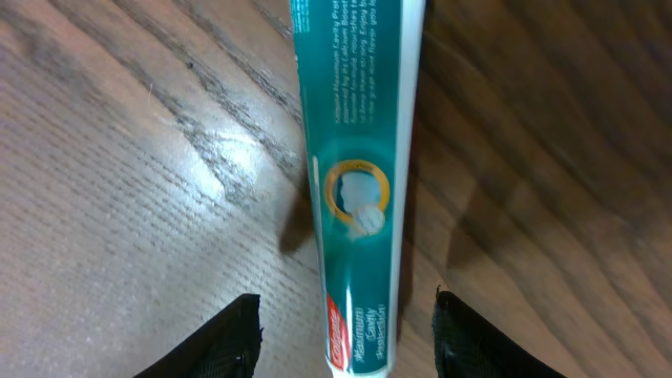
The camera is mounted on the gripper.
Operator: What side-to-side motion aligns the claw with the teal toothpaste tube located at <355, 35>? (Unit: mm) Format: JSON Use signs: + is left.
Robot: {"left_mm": -4}
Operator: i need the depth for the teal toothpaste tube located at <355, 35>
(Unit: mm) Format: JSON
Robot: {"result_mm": 67}
